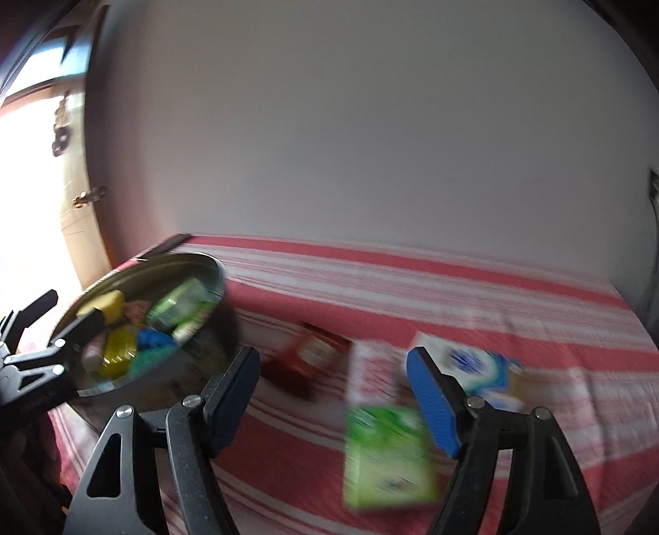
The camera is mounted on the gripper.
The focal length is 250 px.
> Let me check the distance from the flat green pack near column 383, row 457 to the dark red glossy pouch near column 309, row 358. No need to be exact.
0.10 m
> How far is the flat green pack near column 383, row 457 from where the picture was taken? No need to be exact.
0.12 m
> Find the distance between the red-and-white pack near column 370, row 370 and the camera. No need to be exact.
0.19 m
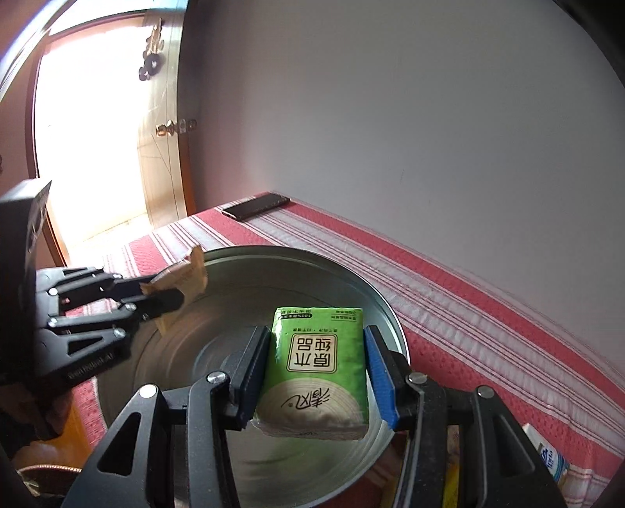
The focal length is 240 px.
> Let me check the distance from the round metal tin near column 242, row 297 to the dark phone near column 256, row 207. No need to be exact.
0.30 m
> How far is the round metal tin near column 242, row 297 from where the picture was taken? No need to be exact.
0.27 m
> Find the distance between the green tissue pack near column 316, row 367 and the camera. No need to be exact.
0.09 m
